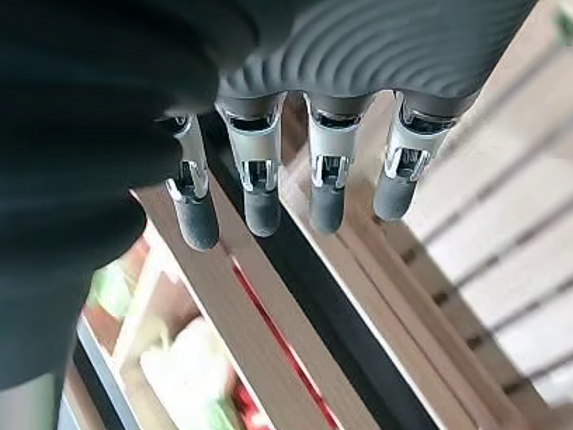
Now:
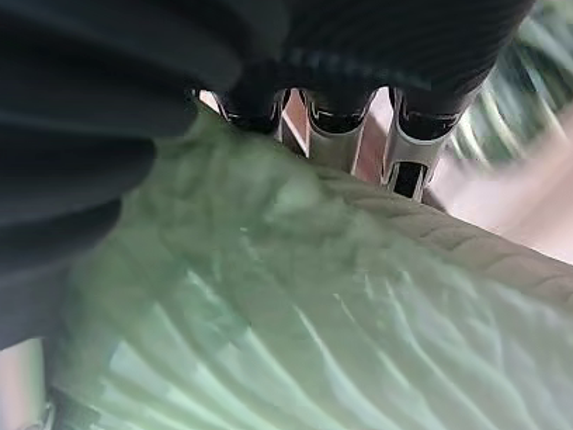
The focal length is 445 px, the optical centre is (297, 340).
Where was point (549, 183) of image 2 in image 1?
hidden
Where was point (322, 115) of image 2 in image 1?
on the gripper
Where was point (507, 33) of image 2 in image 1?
on the gripper
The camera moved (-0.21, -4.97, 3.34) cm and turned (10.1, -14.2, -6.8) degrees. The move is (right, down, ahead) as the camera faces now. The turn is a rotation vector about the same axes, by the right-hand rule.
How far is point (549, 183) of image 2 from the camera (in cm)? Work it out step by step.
Match in image 1: hidden, so can't triangulate
Depth ≈ 45.9 cm
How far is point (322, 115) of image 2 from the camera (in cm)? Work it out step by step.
Match in image 1: it moves with the camera, so can't triangulate
Depth ≈ 12.0 cm
